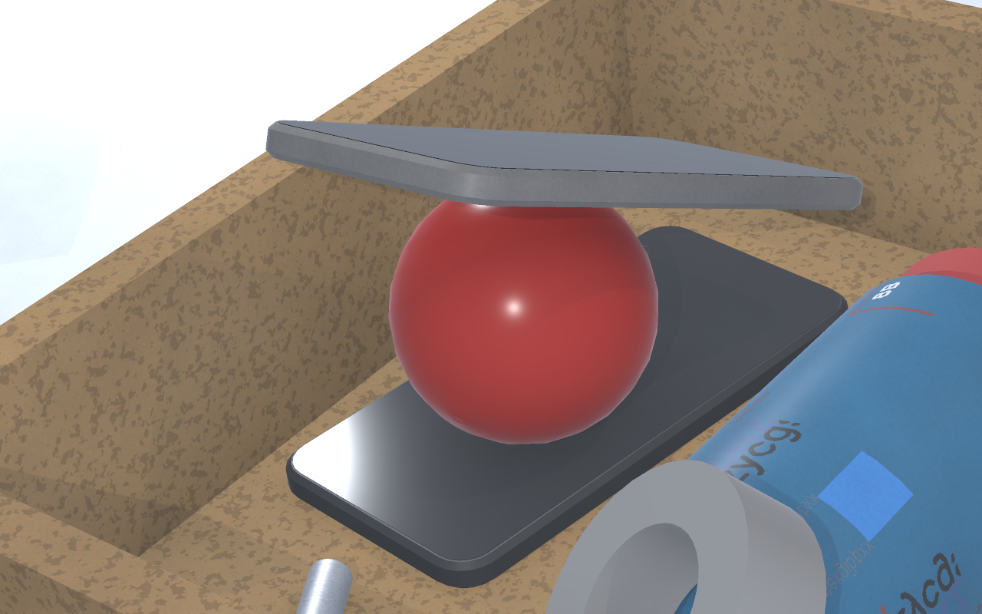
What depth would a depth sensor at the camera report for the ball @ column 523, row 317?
The camera is separated from the ball @ column 523, row 317 by 21.5 inches.
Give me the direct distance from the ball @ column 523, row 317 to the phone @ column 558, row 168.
A straight line from the ball @ column 523, row 317 to the phone @ column 558, row 168 would be 1.9 inches long.
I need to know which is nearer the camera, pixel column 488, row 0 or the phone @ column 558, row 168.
Between the phone @ column 558, row 168 and pixel column 488, row 0, the nearer to the camera turns out to be the phone @ column 558, row 168.
